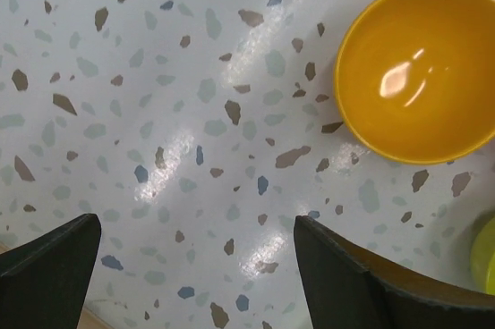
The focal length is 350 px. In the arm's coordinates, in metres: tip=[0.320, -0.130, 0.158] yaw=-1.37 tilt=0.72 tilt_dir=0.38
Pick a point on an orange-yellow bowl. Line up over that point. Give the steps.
Orange-yellow bowl: pixel (420, 68)
Where the gripper would land: (230, 169)
Offset right in the image ≈ 0.138 m
Offset up in the image ≈ 0.079 m
Image right, in the arm's axes = (cos(yaw), sin(yaw)) = (cos(-1.37), sin(-1.37)) = (0.199, -0.980)
Image up, in the arm's axes = (-sin(yaw), cos(yaw)) = (0.980, 0.199)
Move = offset right × image right + offset up × image up = 0.138 × (0.199, -0.980) + 0.079 × (0.980, 0.199) = (0.105, -0.120) m
New position = tip + move = (0.320, -0.130) + (0.105, -0.120) = (0.425, -0.250) m
Length of the move = √(0.105² + (-0.120)²) = 0.159 m
Lined up to begin with (within 0.02 m)? 0.159 ≥ 0.02, so no
